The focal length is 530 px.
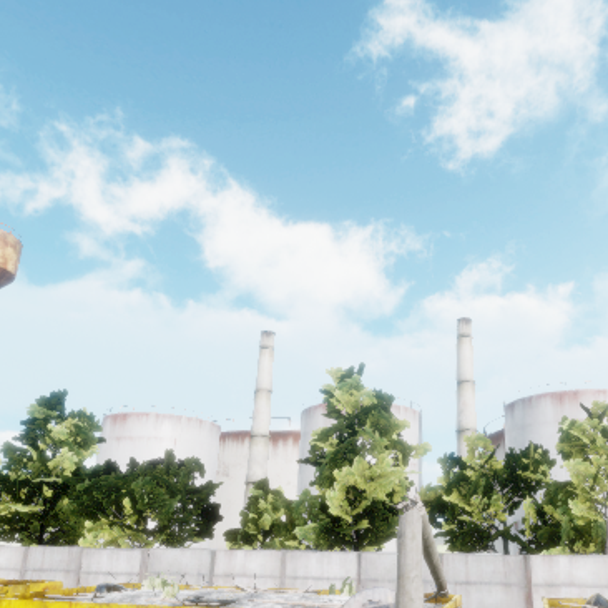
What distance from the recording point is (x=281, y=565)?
18.5 meters

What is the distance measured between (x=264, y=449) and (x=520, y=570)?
131ft

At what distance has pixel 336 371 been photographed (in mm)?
23470

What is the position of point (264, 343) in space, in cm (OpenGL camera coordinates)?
(-377, -473, -5788)

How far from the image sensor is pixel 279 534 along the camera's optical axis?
30.8 meters

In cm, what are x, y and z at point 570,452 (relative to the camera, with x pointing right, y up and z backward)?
(1043, -584, -1877)

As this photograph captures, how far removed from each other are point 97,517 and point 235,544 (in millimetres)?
8277

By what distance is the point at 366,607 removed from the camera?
1116cm

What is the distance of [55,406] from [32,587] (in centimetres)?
1284

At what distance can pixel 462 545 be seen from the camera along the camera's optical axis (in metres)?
19.9

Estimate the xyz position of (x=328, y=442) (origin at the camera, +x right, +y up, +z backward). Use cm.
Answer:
(105, -589, -2151)

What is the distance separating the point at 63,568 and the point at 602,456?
72.2ft

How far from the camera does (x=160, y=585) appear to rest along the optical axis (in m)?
15.3

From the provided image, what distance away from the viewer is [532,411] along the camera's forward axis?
149 ft

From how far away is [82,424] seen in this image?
2945 centimetres

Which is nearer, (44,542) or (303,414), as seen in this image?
(44,542)

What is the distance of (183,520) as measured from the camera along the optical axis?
24671mm

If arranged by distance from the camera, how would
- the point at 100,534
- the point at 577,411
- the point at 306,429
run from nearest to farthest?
1. the point at 100,534
2. the point at 577,411
3. the point at 306,429

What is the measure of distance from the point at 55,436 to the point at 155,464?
16.0 ft

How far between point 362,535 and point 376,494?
180 centimetres

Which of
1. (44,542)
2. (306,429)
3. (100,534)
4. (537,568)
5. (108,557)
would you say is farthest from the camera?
(306,429)

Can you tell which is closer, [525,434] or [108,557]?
[108,557]

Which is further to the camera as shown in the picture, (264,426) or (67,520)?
(264,426)
